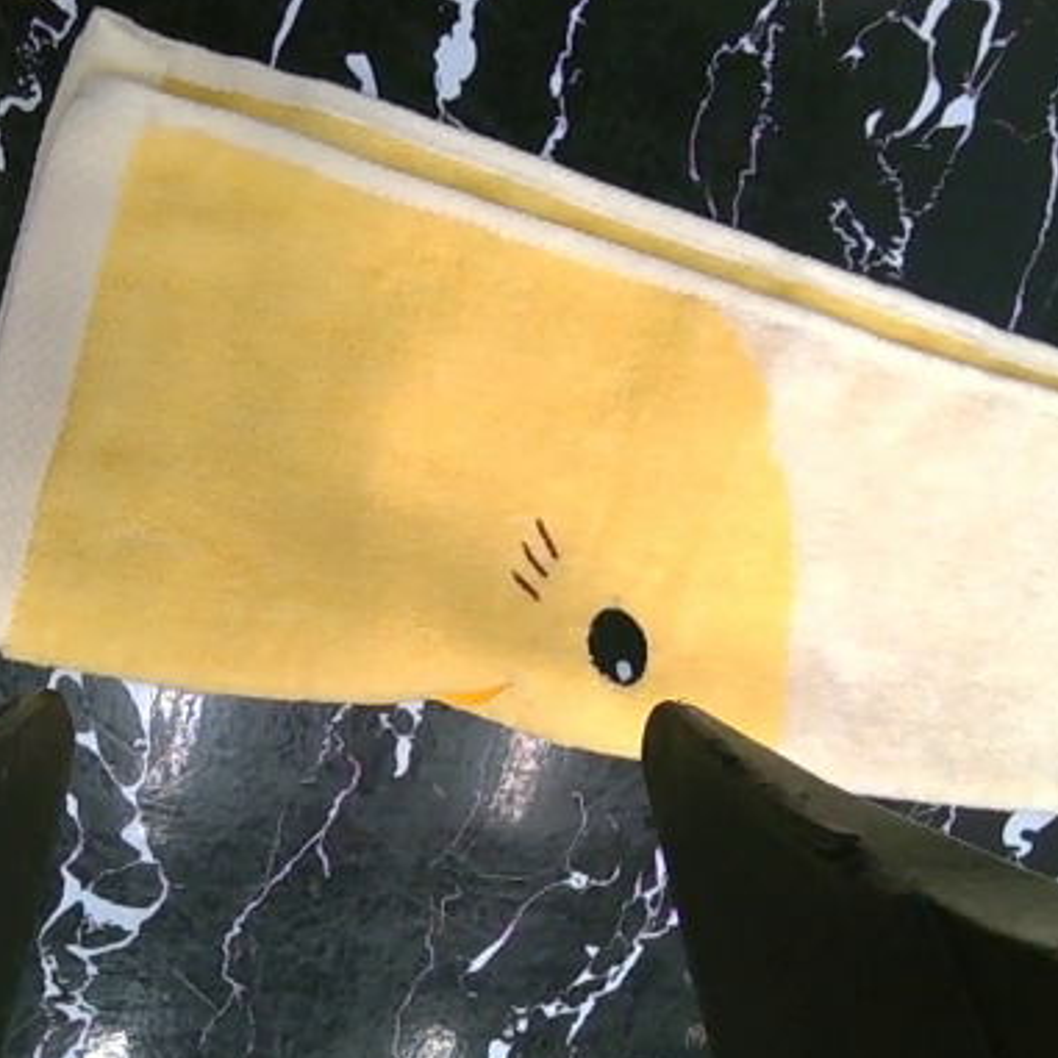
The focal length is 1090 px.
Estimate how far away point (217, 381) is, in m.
0.21
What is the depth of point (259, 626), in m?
0.22
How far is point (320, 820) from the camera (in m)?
0.27
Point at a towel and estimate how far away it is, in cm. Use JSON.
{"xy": [370, 409], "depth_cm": 21.9}
